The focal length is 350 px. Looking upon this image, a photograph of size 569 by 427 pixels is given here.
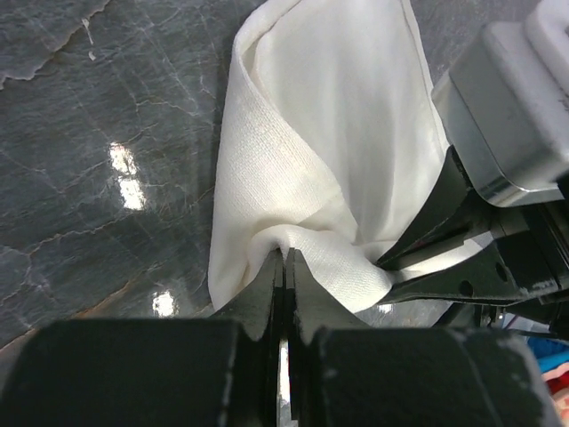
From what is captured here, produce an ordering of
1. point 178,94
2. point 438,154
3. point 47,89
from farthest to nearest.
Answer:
point 438,154 > point 178,94 > point 47,89

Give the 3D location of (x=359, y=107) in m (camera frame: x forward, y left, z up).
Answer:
(0.205, -0.041, 0.064)

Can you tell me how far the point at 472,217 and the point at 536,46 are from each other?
0.100 m

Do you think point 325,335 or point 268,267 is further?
point 268,267

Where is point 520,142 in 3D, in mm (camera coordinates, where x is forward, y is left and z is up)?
(77, -51, 16)

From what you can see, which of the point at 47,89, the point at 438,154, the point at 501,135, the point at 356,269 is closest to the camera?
the point at 501,135

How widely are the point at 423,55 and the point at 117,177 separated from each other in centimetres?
21.4

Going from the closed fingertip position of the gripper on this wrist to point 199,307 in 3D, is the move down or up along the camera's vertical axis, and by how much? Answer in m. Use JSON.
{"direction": "down", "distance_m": 0.023}

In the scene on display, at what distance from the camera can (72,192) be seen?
0.114 m

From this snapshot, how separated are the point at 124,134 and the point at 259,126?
0.164 feet

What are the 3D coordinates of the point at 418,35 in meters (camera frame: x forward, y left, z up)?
(0.231, -0.086, 0.120)

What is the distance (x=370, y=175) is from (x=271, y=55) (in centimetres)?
9.9

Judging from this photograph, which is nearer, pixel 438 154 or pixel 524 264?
pixel 524 264

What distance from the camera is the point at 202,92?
5.48 inches

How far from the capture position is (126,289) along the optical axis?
132 millimetres

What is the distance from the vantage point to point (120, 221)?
0.413 feet

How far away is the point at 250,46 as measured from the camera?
5.75 inches

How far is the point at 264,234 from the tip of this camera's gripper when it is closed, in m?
0.014

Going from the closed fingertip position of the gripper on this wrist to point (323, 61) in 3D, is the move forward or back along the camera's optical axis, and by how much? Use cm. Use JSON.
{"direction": "forward", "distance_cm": 3.1}

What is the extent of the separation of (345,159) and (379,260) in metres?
0.064

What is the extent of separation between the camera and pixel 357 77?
200 mm

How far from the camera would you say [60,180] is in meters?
0.111

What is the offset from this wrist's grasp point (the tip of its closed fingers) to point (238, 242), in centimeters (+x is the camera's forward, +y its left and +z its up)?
(0.1, 2.0, 0.7)

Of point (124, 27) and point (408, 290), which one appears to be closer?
point (124, 27)

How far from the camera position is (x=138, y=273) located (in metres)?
0.134

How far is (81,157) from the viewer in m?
0.114

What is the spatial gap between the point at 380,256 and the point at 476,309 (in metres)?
0.302
